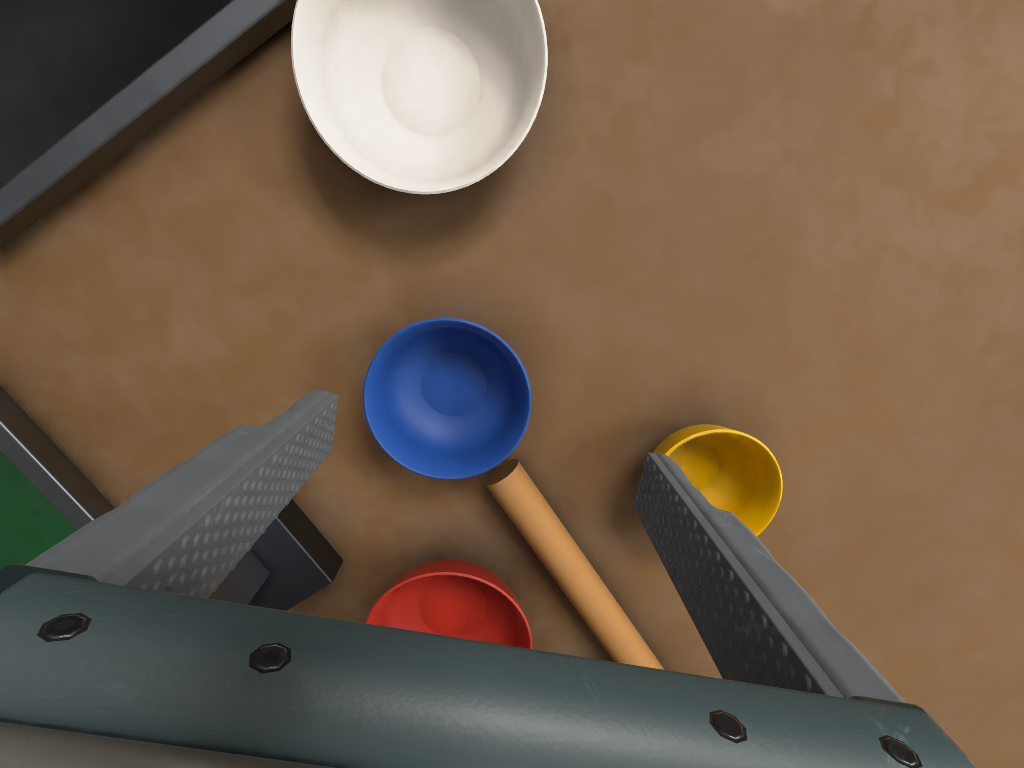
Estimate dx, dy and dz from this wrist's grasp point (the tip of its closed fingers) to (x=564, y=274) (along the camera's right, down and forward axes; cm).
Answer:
(4.5, -10.3, 15.9)

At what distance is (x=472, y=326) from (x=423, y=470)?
0.102 metres

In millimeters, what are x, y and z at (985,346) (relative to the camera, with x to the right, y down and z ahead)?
(346, -27, 383)

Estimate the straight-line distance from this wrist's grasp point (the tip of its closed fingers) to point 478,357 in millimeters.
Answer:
171

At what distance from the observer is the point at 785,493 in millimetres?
410

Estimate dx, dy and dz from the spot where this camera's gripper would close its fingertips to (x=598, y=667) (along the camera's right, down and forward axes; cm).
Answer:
(2.1, 1.3, -13.3)

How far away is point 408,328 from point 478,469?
103 millimetres

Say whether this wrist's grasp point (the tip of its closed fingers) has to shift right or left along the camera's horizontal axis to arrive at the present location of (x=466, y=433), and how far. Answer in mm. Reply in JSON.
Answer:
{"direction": "left", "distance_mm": 24}

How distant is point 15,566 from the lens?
3.21 inches

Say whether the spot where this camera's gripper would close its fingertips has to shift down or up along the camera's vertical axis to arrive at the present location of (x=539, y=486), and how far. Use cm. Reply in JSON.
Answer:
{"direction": "down", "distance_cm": 5.3}

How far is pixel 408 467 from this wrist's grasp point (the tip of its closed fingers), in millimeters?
154

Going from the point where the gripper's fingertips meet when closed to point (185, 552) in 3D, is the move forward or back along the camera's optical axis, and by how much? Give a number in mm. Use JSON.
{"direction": "back", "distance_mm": 103}

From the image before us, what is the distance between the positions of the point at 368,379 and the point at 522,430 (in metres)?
0.103

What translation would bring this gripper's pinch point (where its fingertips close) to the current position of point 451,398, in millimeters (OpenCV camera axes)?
(-35, -16, 173)

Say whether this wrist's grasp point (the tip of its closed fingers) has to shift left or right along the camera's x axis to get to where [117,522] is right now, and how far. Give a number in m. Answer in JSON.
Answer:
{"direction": "left", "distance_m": 0.066}

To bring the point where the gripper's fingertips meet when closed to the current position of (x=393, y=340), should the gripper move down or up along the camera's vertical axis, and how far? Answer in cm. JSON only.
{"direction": "up", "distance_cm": 5.4}

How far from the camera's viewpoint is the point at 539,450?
0.398 meters

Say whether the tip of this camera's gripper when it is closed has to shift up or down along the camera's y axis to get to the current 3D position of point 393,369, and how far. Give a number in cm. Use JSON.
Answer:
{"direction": "up", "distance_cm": 3.7}

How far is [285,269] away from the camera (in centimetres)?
36.2

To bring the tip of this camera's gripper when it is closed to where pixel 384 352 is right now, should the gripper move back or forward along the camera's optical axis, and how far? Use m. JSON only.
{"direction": "forward", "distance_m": 0.124}
